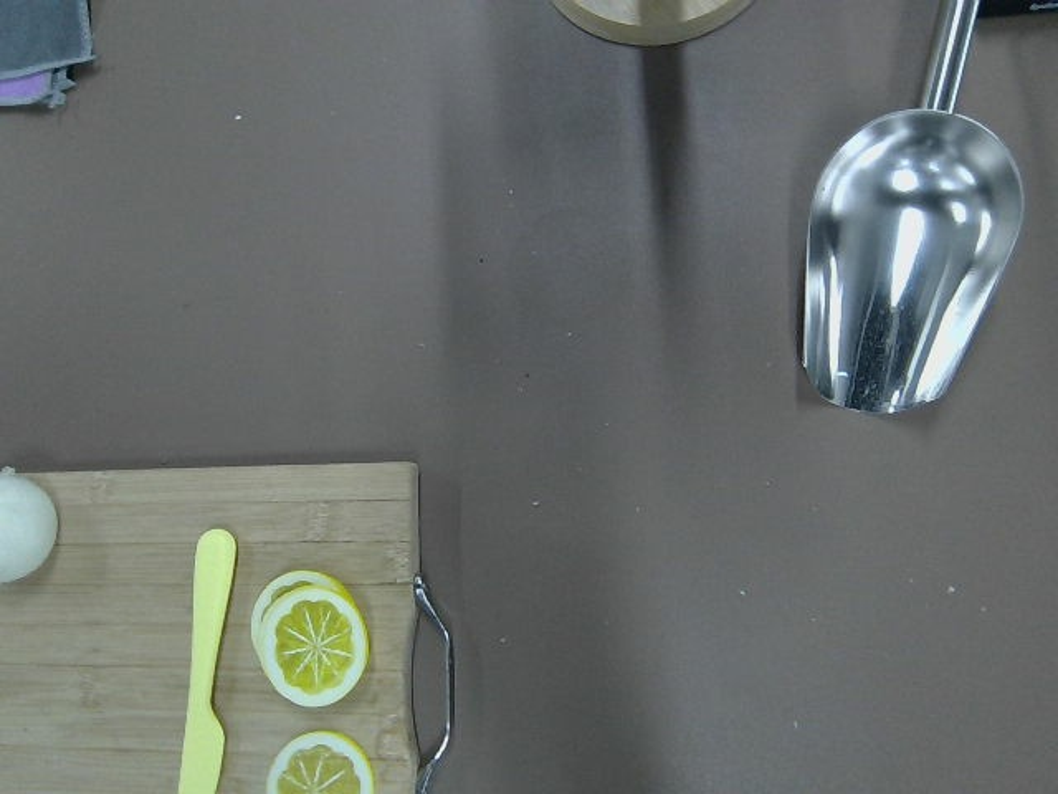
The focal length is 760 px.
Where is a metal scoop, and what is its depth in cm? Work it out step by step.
Pixel: (919, 202)
Endpoints: (827, 167), (1010, 247)
Size in pixels = √((1010 - 827)² + (247 - 167)²) = 200 px
Real size ≈ 9.6 cm
Depth = focal length × real size / size in pixels = 760 × 9.6 / 200 = 36.5 cm
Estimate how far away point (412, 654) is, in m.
0.413
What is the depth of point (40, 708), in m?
0.428
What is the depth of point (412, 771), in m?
0.398
